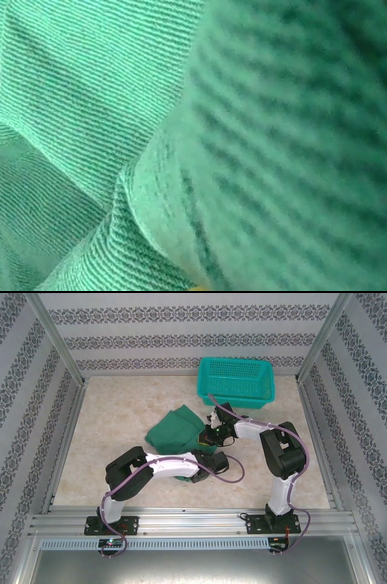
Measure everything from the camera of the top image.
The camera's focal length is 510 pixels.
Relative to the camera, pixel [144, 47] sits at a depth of 12 cm.
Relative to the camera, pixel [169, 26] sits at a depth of 11 cm.
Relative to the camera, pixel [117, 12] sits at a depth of 12 cm.
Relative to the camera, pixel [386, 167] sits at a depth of 6 cm.
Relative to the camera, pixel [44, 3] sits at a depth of 14 cm.
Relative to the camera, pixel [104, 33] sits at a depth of 13 cm.
